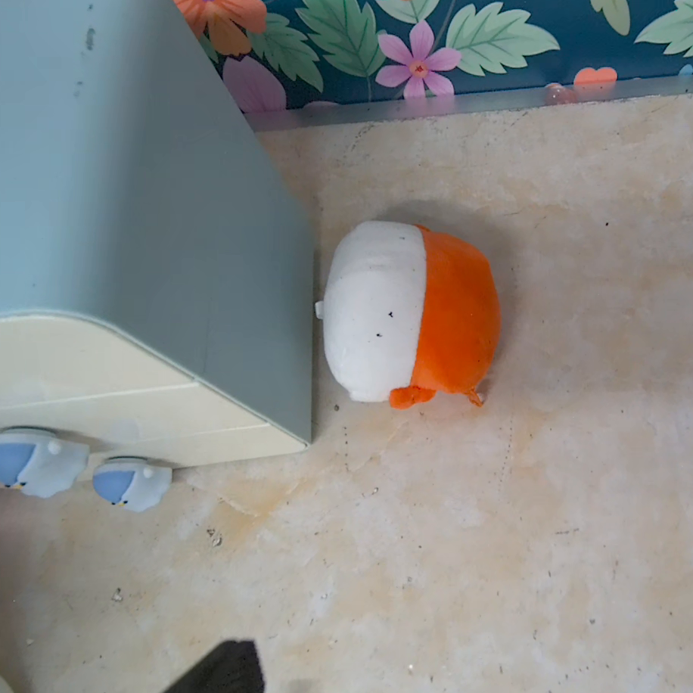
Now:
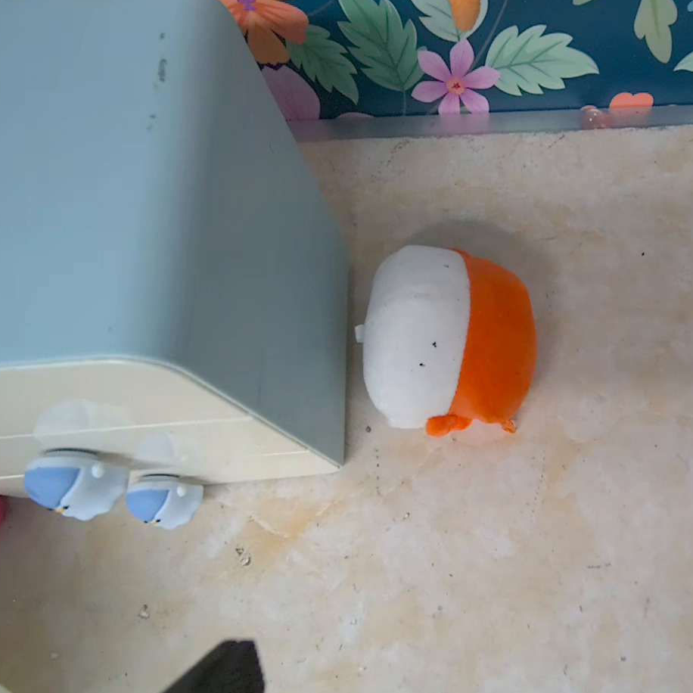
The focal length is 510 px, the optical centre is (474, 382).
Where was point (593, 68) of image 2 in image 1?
[553, 44]
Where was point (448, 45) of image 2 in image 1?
[407, 27]
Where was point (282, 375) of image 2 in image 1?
[235, 346]
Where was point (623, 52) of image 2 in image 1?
[581, 26]
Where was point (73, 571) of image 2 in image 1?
[48, 558]
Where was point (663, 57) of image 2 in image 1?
[623, 29]
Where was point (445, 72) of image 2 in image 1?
[407, 55]
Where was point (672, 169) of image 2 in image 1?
[635, 139]
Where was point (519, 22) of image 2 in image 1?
[475, 0]
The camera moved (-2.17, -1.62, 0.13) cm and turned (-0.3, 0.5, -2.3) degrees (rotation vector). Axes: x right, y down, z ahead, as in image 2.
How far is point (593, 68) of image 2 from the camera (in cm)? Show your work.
Same point in image 1: (553, 44)
Lens distortion: small, but non-square pixels can throw off triangulation
Depth ≈ 35.9 cm
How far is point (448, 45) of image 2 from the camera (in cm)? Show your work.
Same point in image 1: (407, 27)
Lens distortion: small, but non-square pixels can throw off triangulation
Depth ≈ 33.9 cm
